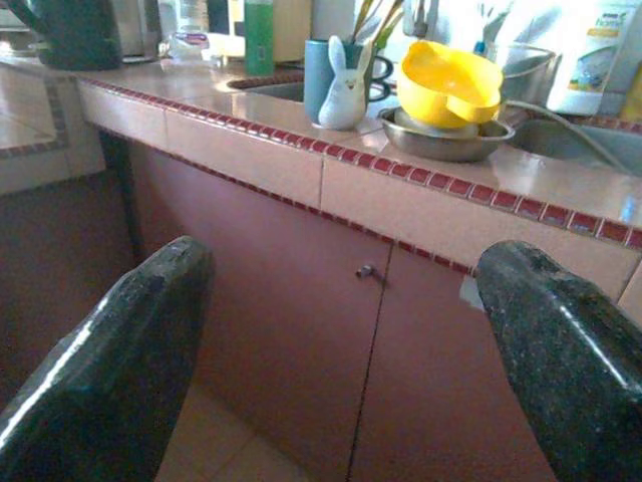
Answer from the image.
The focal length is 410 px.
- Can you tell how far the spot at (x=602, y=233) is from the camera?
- ~29.4 centimetres
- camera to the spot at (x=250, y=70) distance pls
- ~85.8 centimetres
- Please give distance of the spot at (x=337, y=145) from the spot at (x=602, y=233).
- ~25.1 centimetres
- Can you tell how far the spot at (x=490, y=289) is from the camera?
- ~9.3 centimetres
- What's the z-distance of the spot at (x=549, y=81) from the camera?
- ~69.3 centimetres
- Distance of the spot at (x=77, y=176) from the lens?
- ~77.1 centimetres
